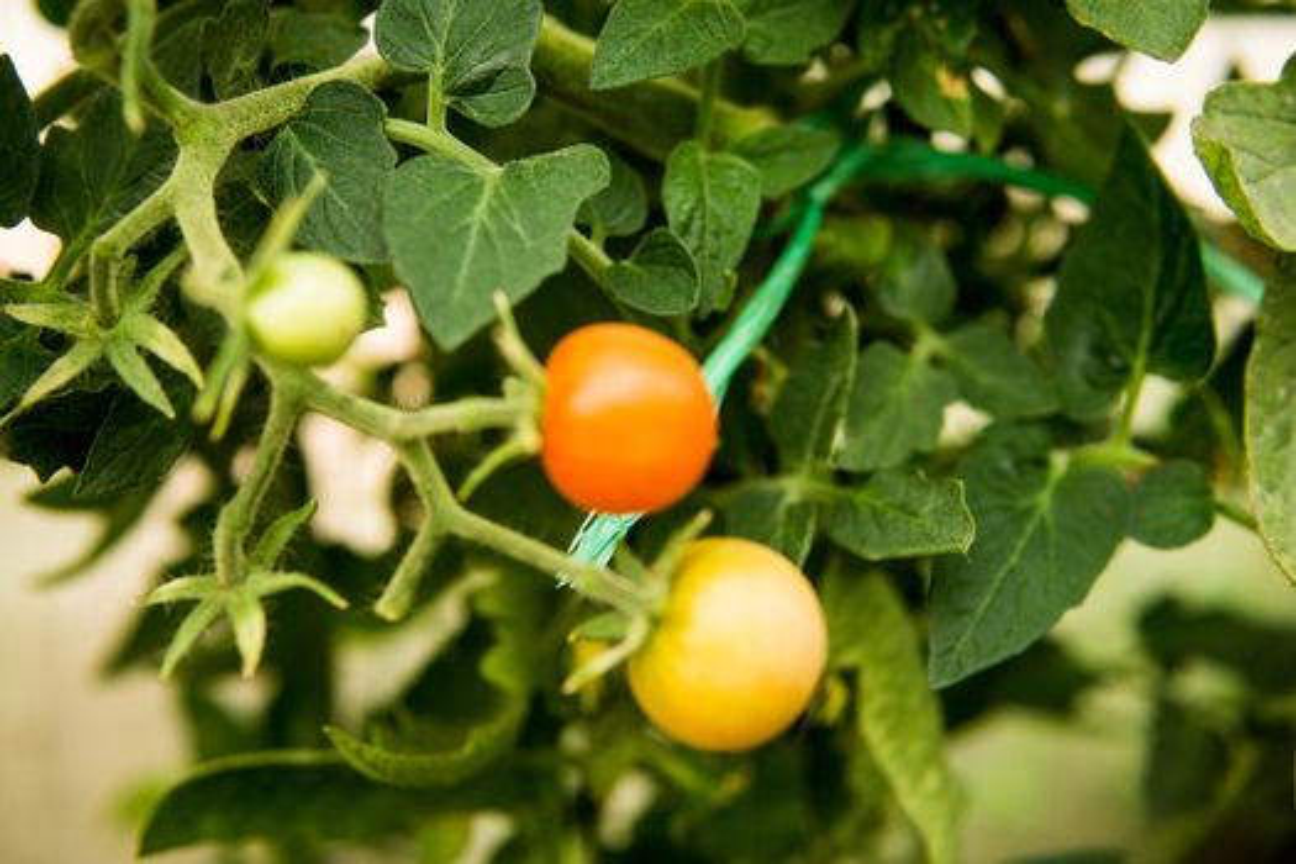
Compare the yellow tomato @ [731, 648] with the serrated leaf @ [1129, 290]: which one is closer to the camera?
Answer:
yellow tomato
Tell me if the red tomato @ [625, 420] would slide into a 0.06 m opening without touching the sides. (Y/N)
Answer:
Y.
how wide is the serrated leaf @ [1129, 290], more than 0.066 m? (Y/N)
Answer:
N.
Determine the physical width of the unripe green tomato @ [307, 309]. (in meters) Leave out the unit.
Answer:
0.016
